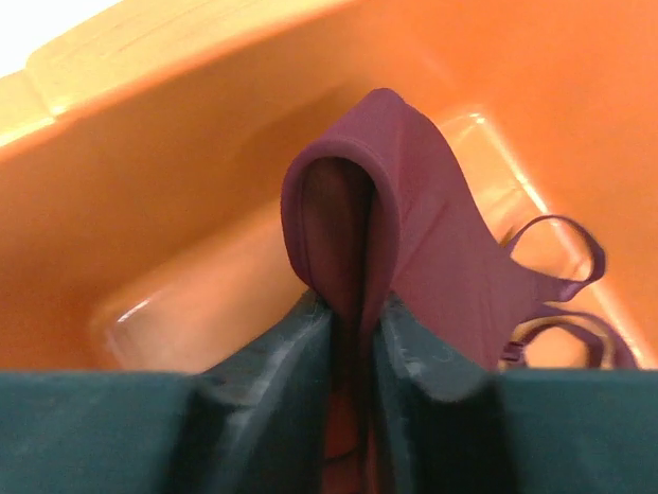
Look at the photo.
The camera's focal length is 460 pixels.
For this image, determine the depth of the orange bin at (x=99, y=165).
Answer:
approx. 11.5 cm
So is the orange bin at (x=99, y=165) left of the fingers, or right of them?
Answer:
left
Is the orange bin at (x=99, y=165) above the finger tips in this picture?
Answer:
yes
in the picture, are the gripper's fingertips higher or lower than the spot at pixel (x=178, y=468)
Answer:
higher
